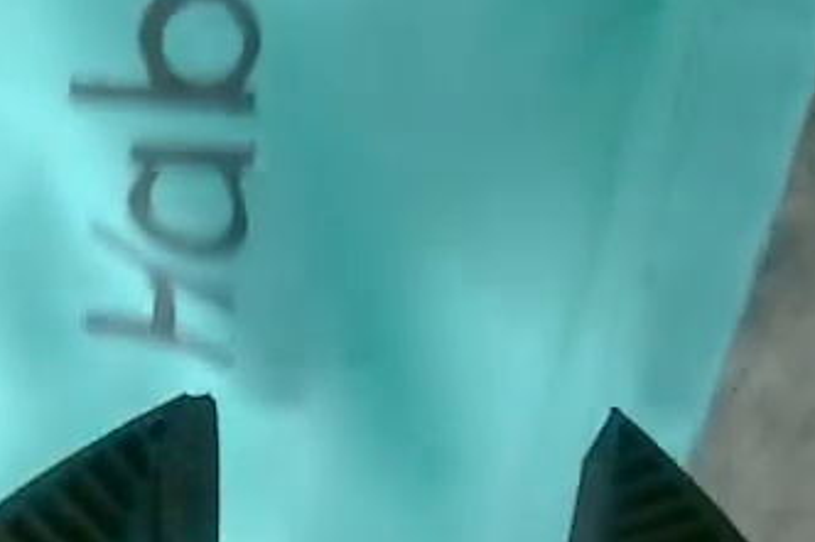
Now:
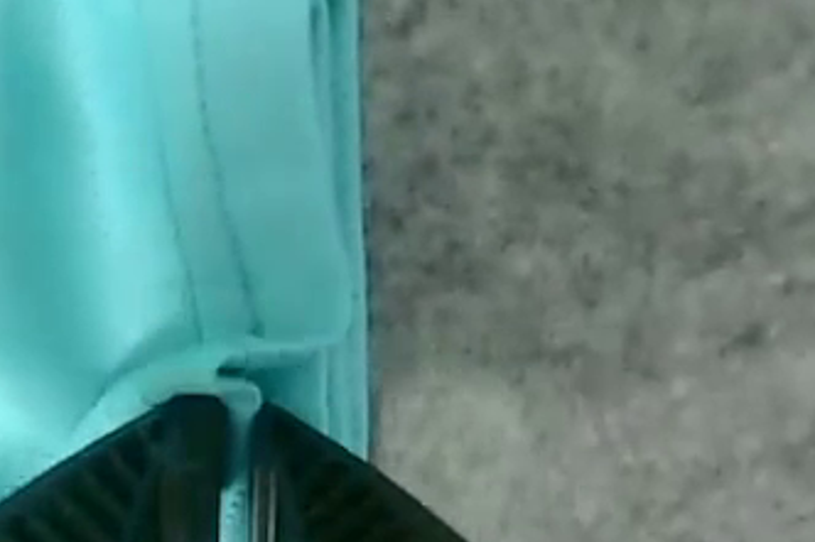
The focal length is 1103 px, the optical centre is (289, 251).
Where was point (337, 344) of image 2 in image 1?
[741, 167]
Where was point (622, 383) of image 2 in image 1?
out of view
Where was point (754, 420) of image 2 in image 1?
out of view
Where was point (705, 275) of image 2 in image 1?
out of view
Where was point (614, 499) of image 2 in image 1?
out of view
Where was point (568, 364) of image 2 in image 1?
out of view
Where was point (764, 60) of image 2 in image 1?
out of view
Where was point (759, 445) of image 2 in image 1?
out of view
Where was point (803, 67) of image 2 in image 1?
out of view
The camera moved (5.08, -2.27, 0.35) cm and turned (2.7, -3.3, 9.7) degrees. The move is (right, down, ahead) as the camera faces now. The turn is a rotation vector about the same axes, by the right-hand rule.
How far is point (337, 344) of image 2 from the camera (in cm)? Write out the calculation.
In image 1: (741, 167)
Lens distortion: small
With the camera's turn undone = (741, 167) rotated by (-2.7, 3.3, -9.7) degrees = (798, 136)
Parallax in x = 798 − 337 = 461 px
Pixels from centre = 798 − 289 = 509 px
Depth = (focal length × move right − pixels from centre × move ahead) / parallax = (1103 × 5.08 − 509 × 0.35) / 461 = (5603.24 − 178.15) / 461 = 5425.09 / 461 = 11.8 cm
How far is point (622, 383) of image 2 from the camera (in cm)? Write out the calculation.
In image 1: out of view, so can't triangulate
Depth by eye ≈ 12.6 cm
